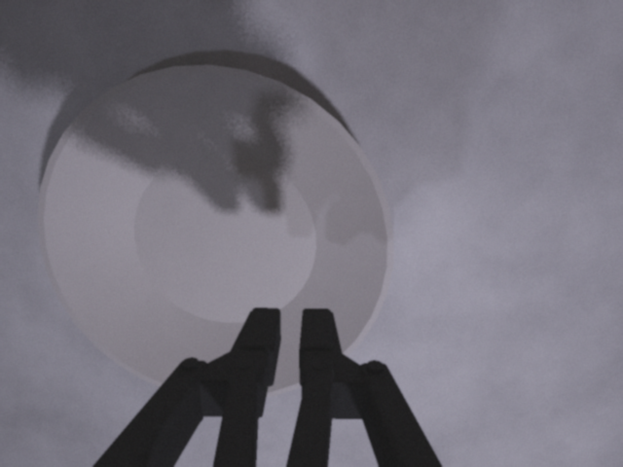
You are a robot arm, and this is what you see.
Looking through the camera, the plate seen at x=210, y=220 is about 20.2cm away.
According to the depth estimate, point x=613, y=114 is 18.4cm from the camera.
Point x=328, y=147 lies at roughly 17.5cm from the camera.
